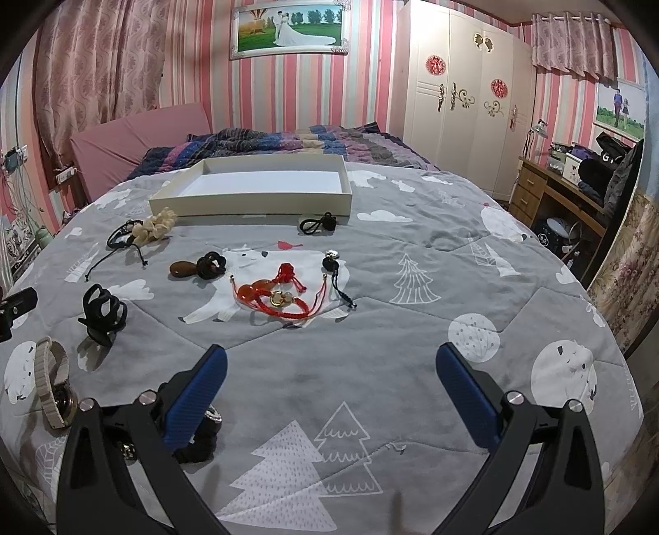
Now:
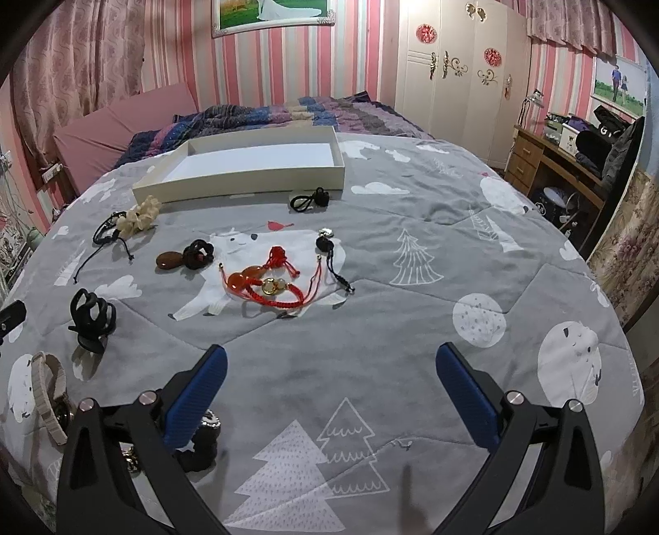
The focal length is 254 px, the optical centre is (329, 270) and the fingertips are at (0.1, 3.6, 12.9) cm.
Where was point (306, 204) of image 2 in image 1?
[315, 227]
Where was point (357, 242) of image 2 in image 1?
[361, 264]
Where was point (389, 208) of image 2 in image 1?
[392, 234]
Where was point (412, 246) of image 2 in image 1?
[412, 269]
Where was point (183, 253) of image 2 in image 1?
[196, 263]
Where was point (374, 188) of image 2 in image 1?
[379, 216]
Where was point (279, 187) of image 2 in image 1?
[289, 210]
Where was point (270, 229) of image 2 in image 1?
[280, 248]
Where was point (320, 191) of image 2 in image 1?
[328, 215]
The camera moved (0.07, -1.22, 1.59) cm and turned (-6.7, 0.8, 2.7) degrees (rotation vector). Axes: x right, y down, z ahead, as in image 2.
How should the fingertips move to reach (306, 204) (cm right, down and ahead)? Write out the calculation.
Same point in image 1: (315, 227)
Lens distortion: small
Corrected for the turn = (315, 227) rotated by (6.7, -0.8, -2.7) degrees = (308, 196)
Disparity in y = 196 − 204 = -8 px, too small to triangulate
Depth ≈ 30.1 cm
Right of the camera ≈ -2.8 cm
Down from the camera ≈ -8.1 cm
Offset = (right, down, depth) − fingertips = (-2.8, -8.1, 30.1) − (0.1, 3.6, 12.9) = (-2.9, -11.7, 17.2) cm
Between the fingers? no
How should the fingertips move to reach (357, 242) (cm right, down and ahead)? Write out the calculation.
Same point in image 1: (361, 264)
Lens distortion: small
Corrected for the turn = (361, 264) rotated by (6.7, -0.8, -2.7) degrees = (357, 233)
Disparity in y = 233 − 242 = -9 px, too small to triangulate
Depth ≈ 25.3 cm
Right of the camera = (x − centre x) × depth ÷ focal length = (357 − 329) × 25.3 ÷ 254 = 2.8 cm
Down from the camera = (y − centre y) × depth ÷ focal length = (242 − 270) × 25.3 ÷ 254 = -2.8 cm
Offset = (right, down, depth) − fingertips = (2.8, -2.8, 25.3) − (0.1, 3.6, 12.9) = (2.7, -6.4, 12.4) cm
Between the fingers? no
